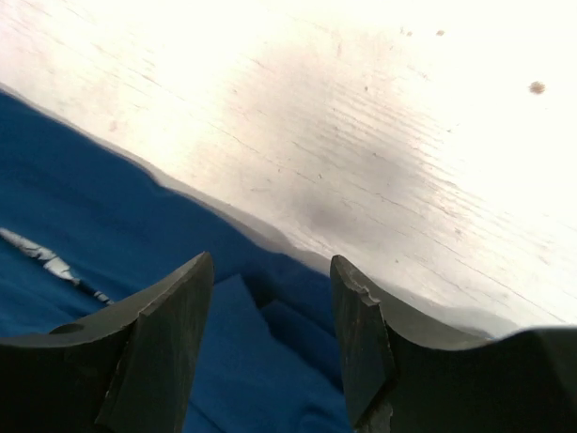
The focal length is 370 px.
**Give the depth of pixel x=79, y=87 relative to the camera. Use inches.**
10.0

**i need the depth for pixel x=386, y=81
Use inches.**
8.1

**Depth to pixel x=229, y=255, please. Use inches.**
8.9

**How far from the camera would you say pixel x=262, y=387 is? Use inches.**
9.2

